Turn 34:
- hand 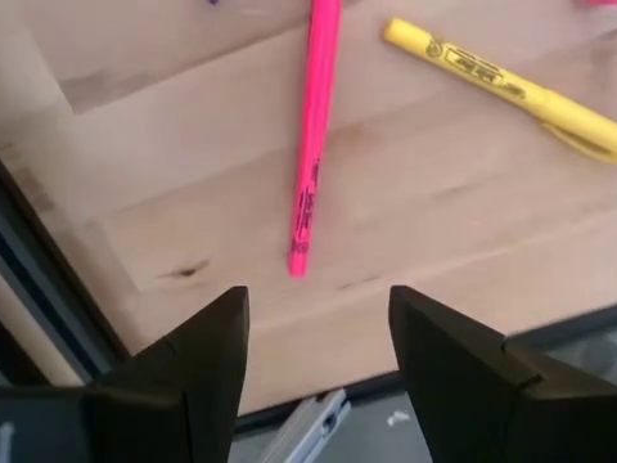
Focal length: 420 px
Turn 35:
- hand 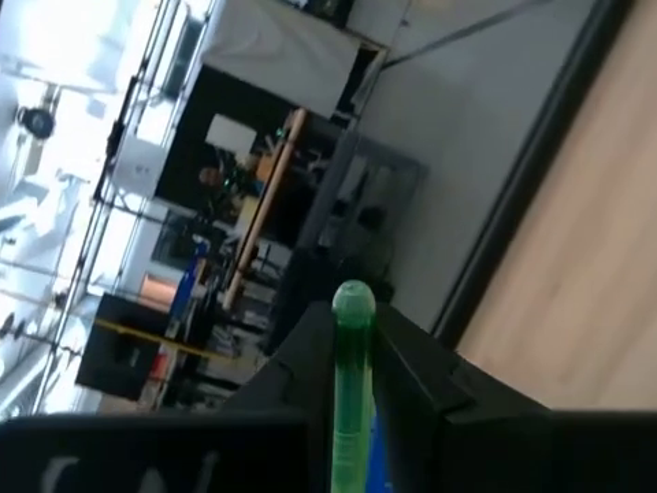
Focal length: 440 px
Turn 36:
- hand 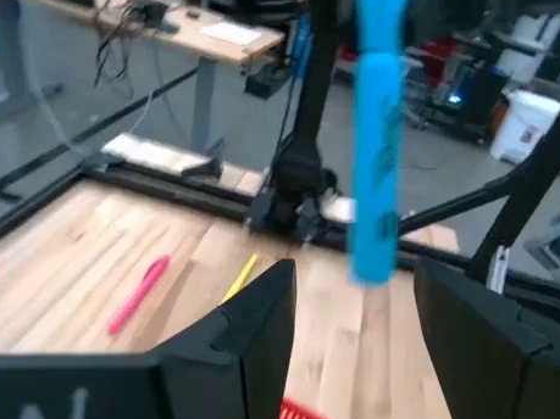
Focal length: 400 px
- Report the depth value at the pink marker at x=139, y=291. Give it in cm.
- It's about 55.2 centimetres away.
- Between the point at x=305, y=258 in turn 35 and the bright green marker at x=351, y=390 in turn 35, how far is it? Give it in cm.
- ~227.5 centimetres
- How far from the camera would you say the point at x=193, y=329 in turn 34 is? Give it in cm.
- The camera is 7.7 centimetres from the point at x=193, y=329 in turn 34.
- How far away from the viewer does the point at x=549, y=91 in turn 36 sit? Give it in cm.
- Close to 358.0 centimetres.
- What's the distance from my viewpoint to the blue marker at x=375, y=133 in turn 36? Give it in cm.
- Somewhere near 14.3 centimetres.
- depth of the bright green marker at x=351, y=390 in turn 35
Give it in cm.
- About 10.1 centimetres from the camera.
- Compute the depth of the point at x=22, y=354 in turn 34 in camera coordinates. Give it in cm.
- I'd say 21.4 centimetres.
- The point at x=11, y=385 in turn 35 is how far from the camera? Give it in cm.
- 378.3 centimetres or so.
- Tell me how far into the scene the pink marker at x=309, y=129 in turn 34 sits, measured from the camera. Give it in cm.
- Its depth is about 18.3 centimetres.
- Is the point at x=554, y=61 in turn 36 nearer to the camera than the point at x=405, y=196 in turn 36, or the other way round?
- I'd say the point at x=405, y=196 in turn 36.
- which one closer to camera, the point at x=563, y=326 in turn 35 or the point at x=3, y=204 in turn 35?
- The point at x=563, y=326 in turn 35 is closer to the camera.
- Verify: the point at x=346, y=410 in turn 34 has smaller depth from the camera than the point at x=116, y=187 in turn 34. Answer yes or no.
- no
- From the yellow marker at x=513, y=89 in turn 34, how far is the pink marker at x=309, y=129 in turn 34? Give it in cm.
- The distance is about 8.8 centimetres.
